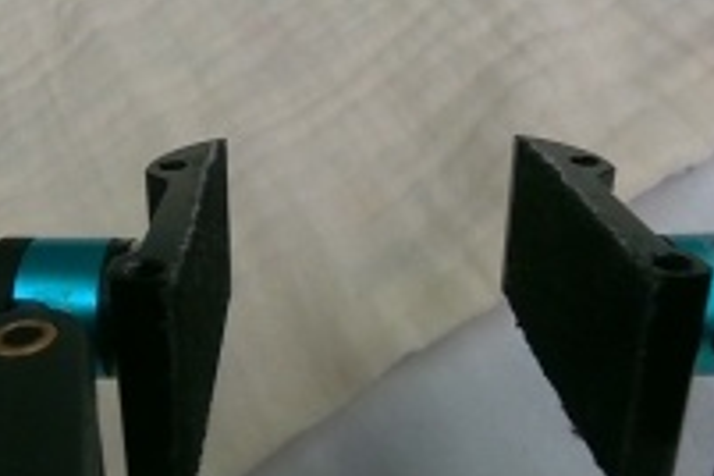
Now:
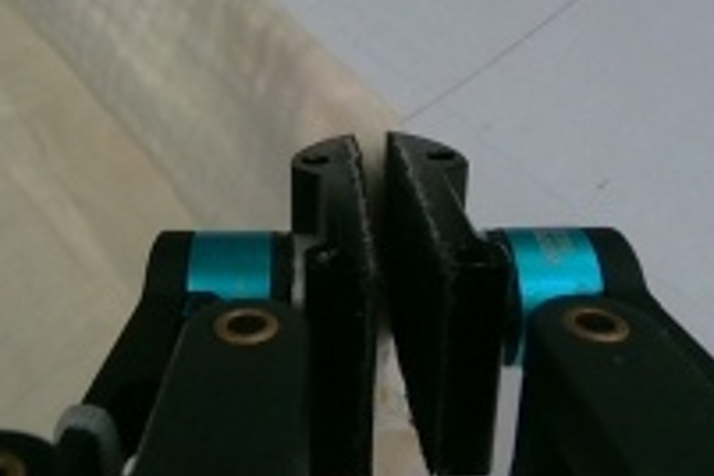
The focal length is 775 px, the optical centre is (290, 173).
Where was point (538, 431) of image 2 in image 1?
on the gripper
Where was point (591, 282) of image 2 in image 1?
on the gripper
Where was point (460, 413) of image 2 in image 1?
on the gripper
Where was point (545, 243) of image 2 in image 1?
on the gripper
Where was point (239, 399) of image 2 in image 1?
on the gripper
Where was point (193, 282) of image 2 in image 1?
on the gripper
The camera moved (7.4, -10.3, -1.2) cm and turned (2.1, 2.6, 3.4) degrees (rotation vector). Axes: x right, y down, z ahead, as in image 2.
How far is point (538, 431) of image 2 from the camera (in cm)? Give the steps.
Match in image 1: it moves with the camera, so can't triangulate
Depth by eye ~ 7.1 cm
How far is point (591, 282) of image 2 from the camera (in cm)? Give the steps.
Match in image 1: it moves with the camera, so can't triangulate
Depth by eye ~ 8.0 cm
